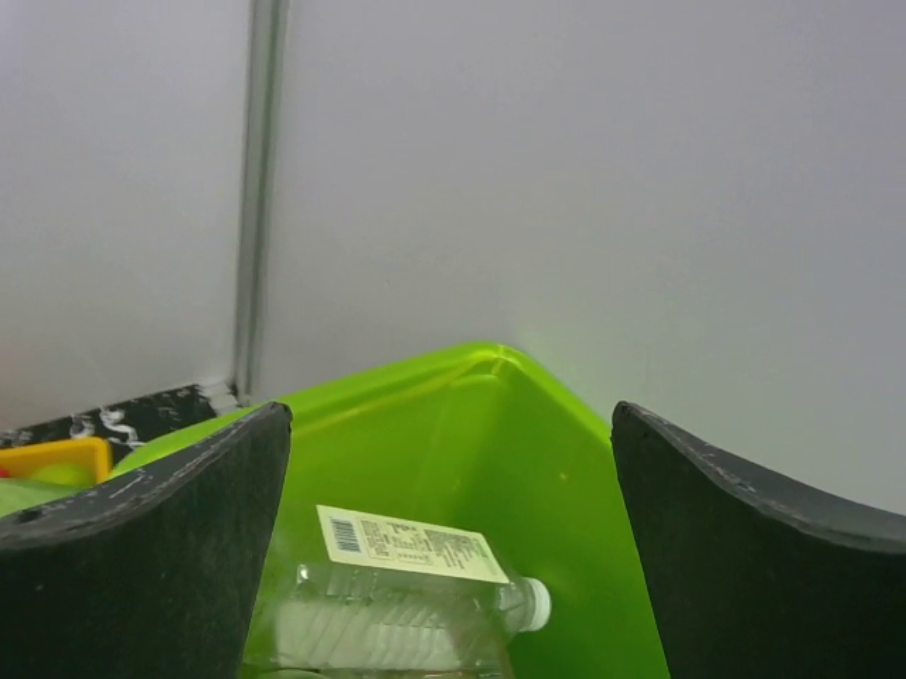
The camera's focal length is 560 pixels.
Q1. Seen from the camera, to align the gripper with the white cap seen at (542, 597), should I move the gripper left or right?
A1. right

Q2. A gripper heading camera-left to come level with the white cap seen at (542, 597) halts here. Which error is this, stopped short or overshot?
A2. overshot

